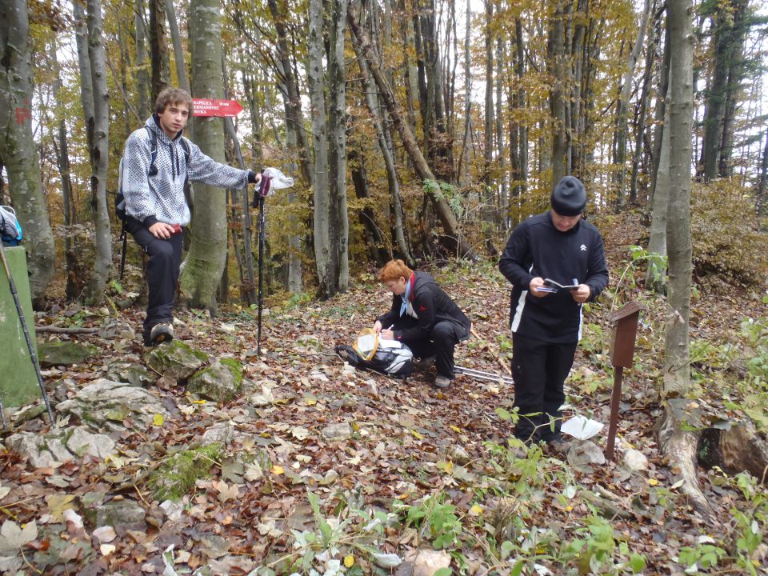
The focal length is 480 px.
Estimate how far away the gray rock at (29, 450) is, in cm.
269.5
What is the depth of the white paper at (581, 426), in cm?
441.0
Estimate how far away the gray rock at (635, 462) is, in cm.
409.0
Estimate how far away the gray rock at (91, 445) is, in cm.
284.2
